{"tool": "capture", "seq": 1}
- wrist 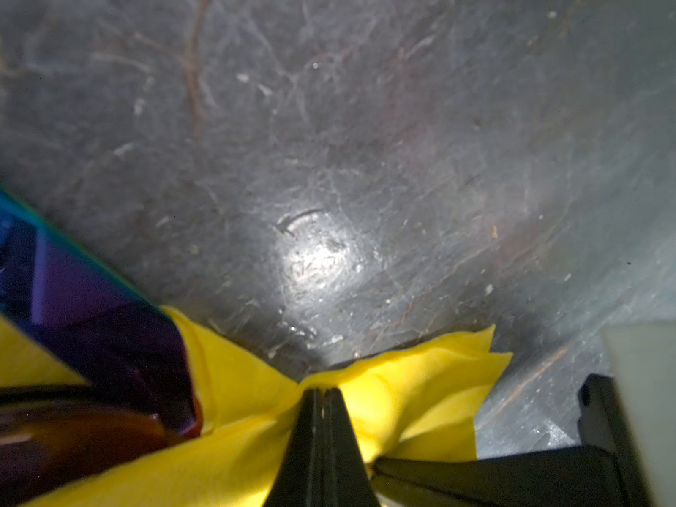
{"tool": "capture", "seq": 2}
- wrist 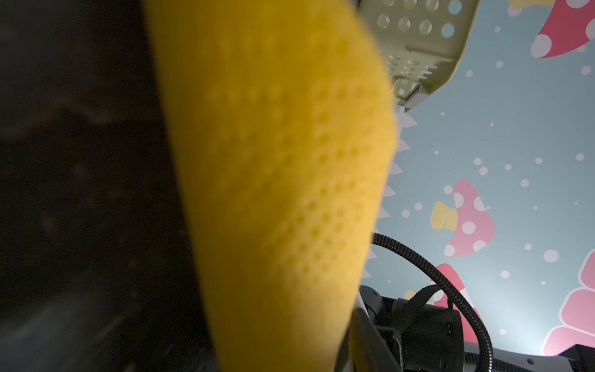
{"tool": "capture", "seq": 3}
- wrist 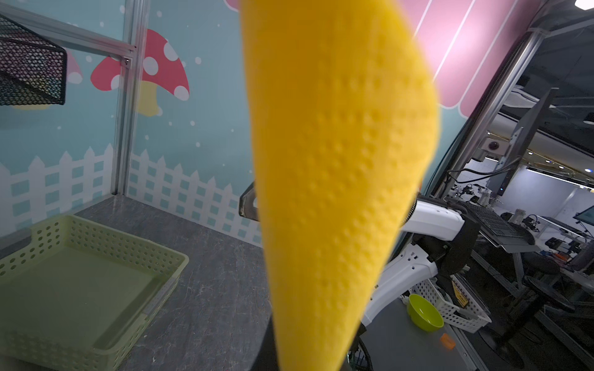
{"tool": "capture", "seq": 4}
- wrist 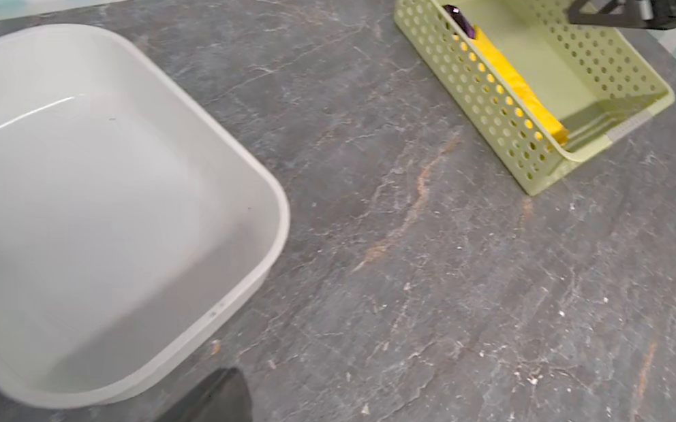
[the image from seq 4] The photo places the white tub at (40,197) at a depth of 40.3 cm.
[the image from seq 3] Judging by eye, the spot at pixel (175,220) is 69.4 cm from the camera.
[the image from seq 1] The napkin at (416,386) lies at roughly 11.6 cm from the camera.
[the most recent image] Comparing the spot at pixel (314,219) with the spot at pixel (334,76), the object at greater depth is the spot at pixel (334,76).
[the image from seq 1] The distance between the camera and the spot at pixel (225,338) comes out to 7.6 cm.
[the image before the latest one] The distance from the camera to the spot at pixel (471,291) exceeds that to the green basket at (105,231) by 34.9 cm.
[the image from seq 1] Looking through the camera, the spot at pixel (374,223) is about 8.2 cm away.
